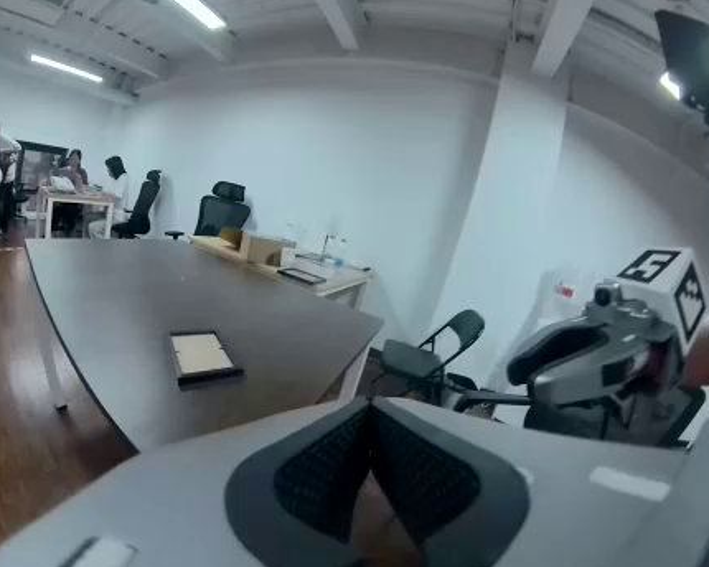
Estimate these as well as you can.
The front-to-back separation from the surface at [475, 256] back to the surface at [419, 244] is 0.3 metres.
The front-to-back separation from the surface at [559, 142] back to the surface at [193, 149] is 1.3 metres.
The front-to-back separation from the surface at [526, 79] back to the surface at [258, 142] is 1.0 metres.
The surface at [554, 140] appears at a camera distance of 1.2 metres.
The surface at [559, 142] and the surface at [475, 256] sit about 1.0 metres from each other.
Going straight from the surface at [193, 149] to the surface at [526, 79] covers 3.3 metres.
